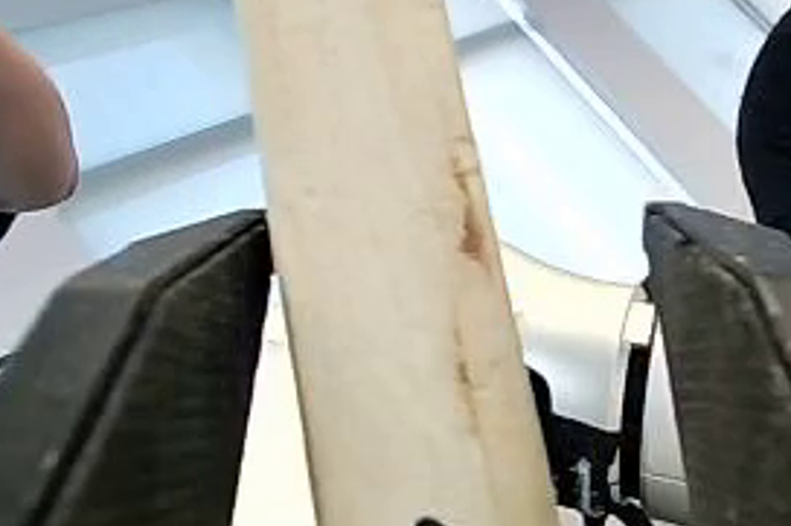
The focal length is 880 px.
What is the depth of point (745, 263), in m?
0.077
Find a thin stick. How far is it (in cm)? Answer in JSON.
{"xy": [428, 478], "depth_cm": 8.0}
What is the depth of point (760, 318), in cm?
7.1
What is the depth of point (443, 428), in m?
0.080
